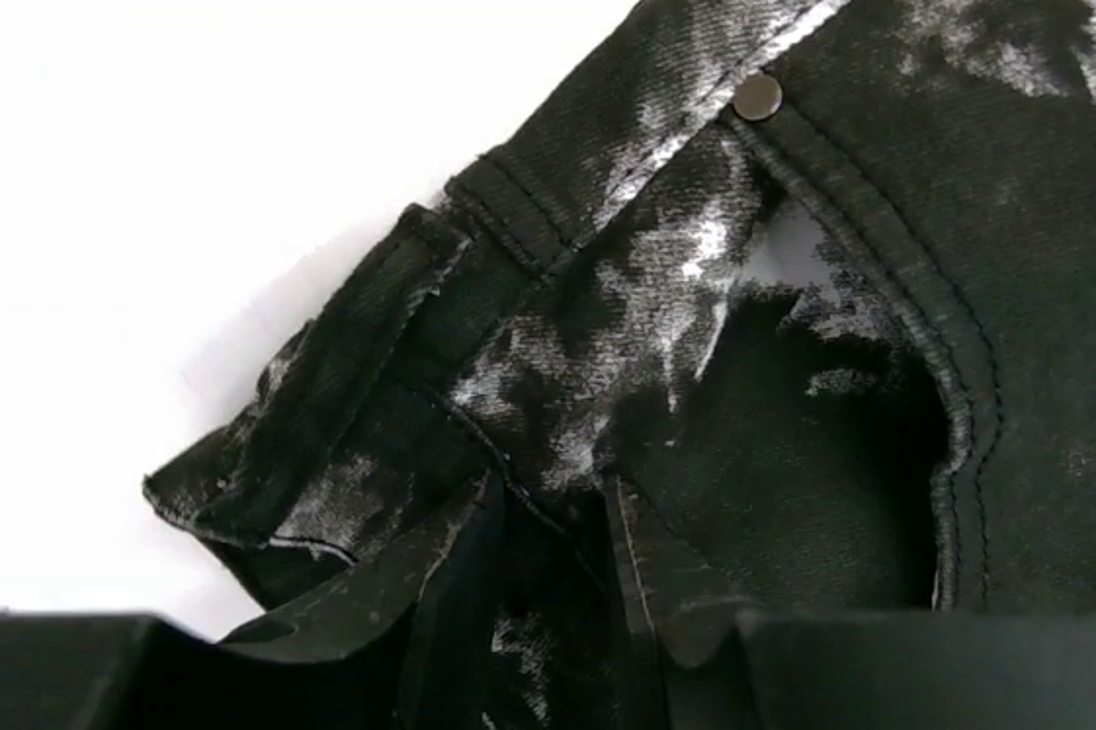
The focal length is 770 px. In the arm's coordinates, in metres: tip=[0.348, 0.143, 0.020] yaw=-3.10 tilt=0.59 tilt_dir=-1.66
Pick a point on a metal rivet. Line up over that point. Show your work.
Metal rivet: at (755, 98)
Going straight down, the gripper lands at: (553, 495)
Gap right in the image ≈ 0.033 m
Gap up in the image ≈ 0.072 m
Image right, in the arm's axes = (cos(yaw), sin(yaw)) = (cos(-3.10), sin(-3.10)) = (-0.999, -0.042)
Image up, in the arm's axes = (-sin(yaw), cos(yaw)) = (0.042, -0.999)
Move = gap right × image right + gap up × image up = 0.033 × (-0.999, -0.042) + 0.072 × (0.042, -0.999) = (-0.030, -0.073) m
Target = tip + move = (0.348, 0.143) + (-0.030, -0.073) = (0.318, 0.070) m
Length of the move = √((-0.030)² + (-0.073)²) = 0.079 m
Lined up before the move (within 0.02 m)? 0.079 ≥ 0.02, so no
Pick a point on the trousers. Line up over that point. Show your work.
Trousers: at (811, 403)
Going straight down, the gripper lands at: (553, 495)
Gap right in the image ≈ 0.048 m
Gap up in the image ≈ 0.019 m
Image right, in the arm's axes = (cos(yaw), sin(yaw)) = (cos(-3.10), sin(-3.10)) = (-0.999, -0.042)
Image up, in the arm's axes = (-sin(yaw), cos(yaw)) = (0.042, -0.999)
Move = gap right × image right + gap up × image up = 0.048 × (-0.999, -0.042) + 0.019 × (0.042, -0.999) = (-0.047, -0.021) m
Target = tip + move = (0.348, 0.143) + (-0.047, -0.021) = (0.301, 0.122) m
Length of the move = √((-0.047)² + (-0.021)²) = 0.051 m
Lined up before the move (within 0.02 m)? 0.051 ≥ 0.02, so no
